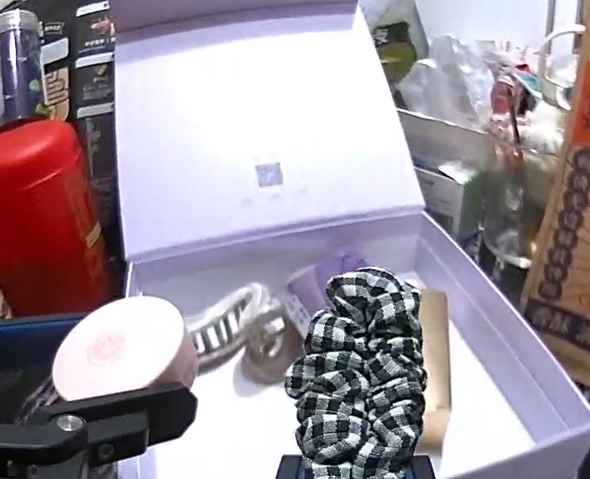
Question: Tell me which of the spot at 51,144 and the spot at 550,124 sits nearer to the lens.
Answer: Out of the spot at 51,144 and the spot at 550,124, closest to the camera is the spot at 51,144.

Question: Depth order question: does the spot at 309,450 come after the spot at 163,266 going away from the camera? Write 1 for yes and 0 for no.
Answer: 0

Question: Tell me the distance between the spot at 550,124 and the spot at 163,266. [centimetres]
Answer: The estimated distance from the spot at 163,266 to the spot at 550,124 is 36.3 centimetres.

Question: Any idea how far the spot at 309,450 is from the spot at 449,300, in centimetres?
Answer: The spot at 449,300 lies at a distance from the spot at 309,450 of about 26.1 centimetres.

Question: Distance of the spot at 333,131 relative to the spot at 382,326, in centimetres?
Answer: The direct distance between the spot at 382,326 and the spot at 333,131 works out to 29.2 centimetres.

Question: Range to the spot at 382,326, in centimetres?
Answer: The distance between the lens and the spot at 382,326 is 12.5 centimetres.

Question: How far into the scene is the spot at 449,300, counting from the camera, in centimetres?
Answer: The estimated depth of the spot at 449,300 from the camera is 34.8 centimetres.

Question: How far is the spot at 333,131 from where the picture was taken, in centimetres?
Answer: The photo places the spot at 333,131 at a depth of 39.6 centimetres.

